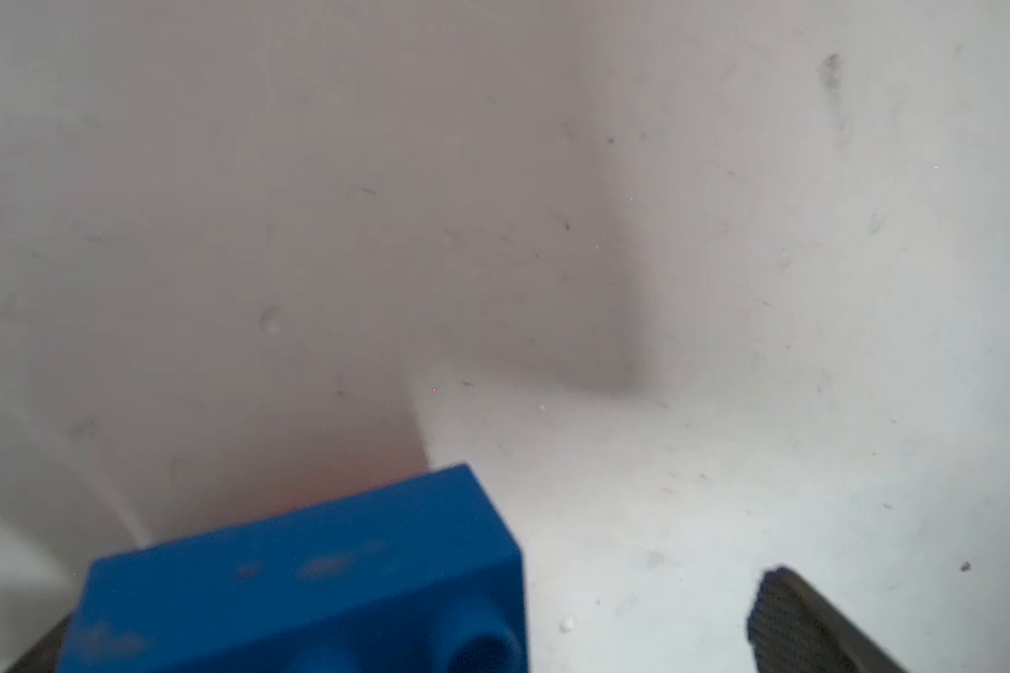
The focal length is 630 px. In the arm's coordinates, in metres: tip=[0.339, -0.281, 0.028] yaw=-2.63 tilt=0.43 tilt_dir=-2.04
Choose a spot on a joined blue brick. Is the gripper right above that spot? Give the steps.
Joined blue brick: pixel (373, 626)
Where the gripper would land: (442, 598)
Offset right in the image: about -0.015 m
Offset up in the image: about 0.016 m (measured in the arm's xy plane; from this camera angle, the point appears below the landing spot)
Image right, in the arm's axes = (cos(yaw), sin(yaw)) = (cos(-2.63), sin(-2.63)) = (-0.872, -0.490)
Image up, in the arm's axes = (-sin(yaw), cos(yaw)) = (0.490, -0.872)
Move = offset right * image right + offset up * image up = -0.015 * (-0.872, -0.490) + 0.016 * (0.490, -0.872) = (0.021, -0.007) m
Target = tip + move = (0.339, -0.281) + (0.021, -0.007) = (0.360, -0.288) m
Length of the move = sqrt(0.021^2 + (-0.007)^2) = 0.022 m
Lined up (within 0.02 m)? 0.022 >= 0.02, so no
